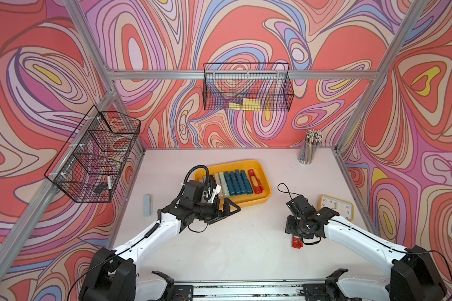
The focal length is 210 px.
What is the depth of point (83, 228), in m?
0.791
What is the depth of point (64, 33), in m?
0.704
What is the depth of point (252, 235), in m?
0.901
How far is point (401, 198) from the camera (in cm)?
80.9
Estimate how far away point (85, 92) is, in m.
0.799
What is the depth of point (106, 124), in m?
0.876
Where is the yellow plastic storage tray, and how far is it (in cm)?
(261, 167), 105.6 cm
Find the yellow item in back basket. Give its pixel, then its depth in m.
(247, 102), 0.925 m
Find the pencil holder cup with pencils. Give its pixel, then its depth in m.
(313, 137), 1.026 m
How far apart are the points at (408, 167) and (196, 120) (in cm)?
95.6
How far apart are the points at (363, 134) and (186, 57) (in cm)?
92.6
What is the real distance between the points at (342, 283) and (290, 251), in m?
0.247
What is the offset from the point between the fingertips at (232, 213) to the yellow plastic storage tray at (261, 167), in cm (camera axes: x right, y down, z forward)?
14.7, -17.5, 25.5
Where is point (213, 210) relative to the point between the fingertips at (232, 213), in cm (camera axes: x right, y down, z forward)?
-6.7, -2.5, -7.3
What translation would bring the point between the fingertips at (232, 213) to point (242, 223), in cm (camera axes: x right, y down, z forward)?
4.6, 7.7, 13.3
